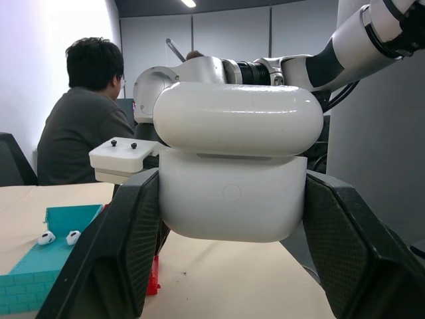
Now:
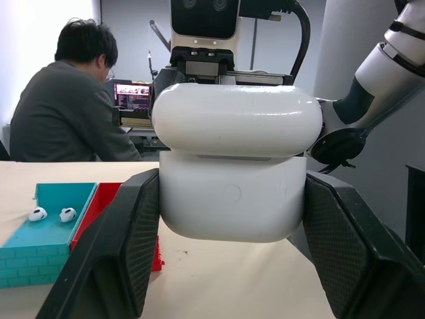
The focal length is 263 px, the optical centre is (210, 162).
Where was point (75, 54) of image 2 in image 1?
[92, 79]
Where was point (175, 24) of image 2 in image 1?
moved
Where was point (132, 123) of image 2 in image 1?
moved
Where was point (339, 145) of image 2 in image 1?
moved
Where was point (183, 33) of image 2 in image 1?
moved
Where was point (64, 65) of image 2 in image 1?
[83, 90]
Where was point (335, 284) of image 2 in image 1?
on the gripper
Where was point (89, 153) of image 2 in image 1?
hidden
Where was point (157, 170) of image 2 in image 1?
on the gripper
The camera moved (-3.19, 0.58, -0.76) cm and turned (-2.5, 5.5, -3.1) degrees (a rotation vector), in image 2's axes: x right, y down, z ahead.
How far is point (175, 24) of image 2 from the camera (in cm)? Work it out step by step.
Same point in image 1: it moved, so can't triangulate
Depth by eye ≈ 14.9 cm
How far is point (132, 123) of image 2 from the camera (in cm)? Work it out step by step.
Same point in image 1: it moved, so can't triangulate
Depth by eye ≈ 17.7 cm
